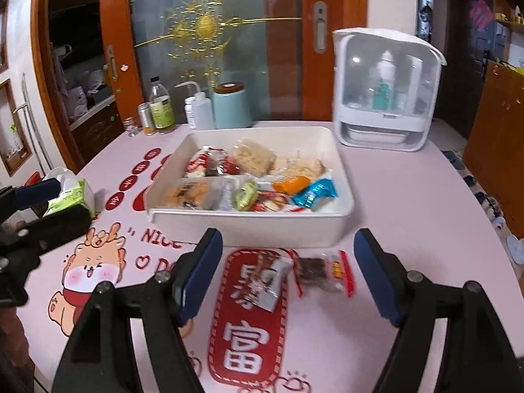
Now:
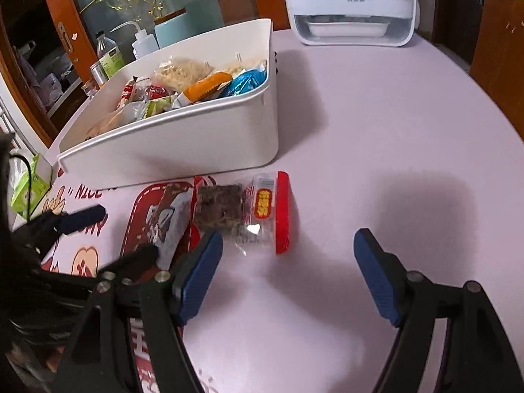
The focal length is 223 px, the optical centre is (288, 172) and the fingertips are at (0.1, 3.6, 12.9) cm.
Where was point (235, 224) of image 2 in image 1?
[322, 282]
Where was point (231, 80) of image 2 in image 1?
[310, 184]
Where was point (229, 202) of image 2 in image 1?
[317, 269]
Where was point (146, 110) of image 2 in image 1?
[242, 194]
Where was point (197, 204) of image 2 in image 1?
[298, 270]
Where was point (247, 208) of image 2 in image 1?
[327, 272]
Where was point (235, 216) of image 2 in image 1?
[322, 277]
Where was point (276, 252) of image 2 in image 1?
[347, 297]
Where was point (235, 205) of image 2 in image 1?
[321, 270]
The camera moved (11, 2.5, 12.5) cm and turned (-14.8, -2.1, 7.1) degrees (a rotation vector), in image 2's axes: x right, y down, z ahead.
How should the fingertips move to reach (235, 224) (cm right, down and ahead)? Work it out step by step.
In image 1: (322, 282)
Lens distortion: too large to triangulate
Estimated depth ≈ 16.5 cm
Right of the camera ≈ -4.0 cm
Down from the camera ≈ 4.1 cm
From the fingertips = (right, down, depth) − fingertips = (-4.0, 4.1, 16.5) − (0.1, 3.6, 12.9) = (-4.1, 0.5, 3.6) cm
Between the fingers? no
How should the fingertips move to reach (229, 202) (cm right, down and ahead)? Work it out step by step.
In image 1: (317, 269)
Lens distortion: small
Corrected for the turn = (317, 269) rotated by (14.8, 2.1, -7.1) degrees = (331, 202)
Parallax in x = 331 − 229 = 102 px
Pixels from centre = 331 − 288 = 43 px
Depth = (focal length × move right − pixels from centre × move ahead) ÷ parallax = (223 × 11 − 43 × 12.5) ÷ 102 = (2453 − 537.5) ÷ 102 = 1915.5 ÷ 102 = 18.8 cm
Right of the camera ≈ -5.1 cm
Down from the camera ≈ 2.6 cm
From the fingertips = (right, down, depth) − fingertips = (-5.1, 2.6, 18.8) − (0.1, 3.6, 12.9) = (-5.2, -1.0, 5.9) cm
Between the fingers? no
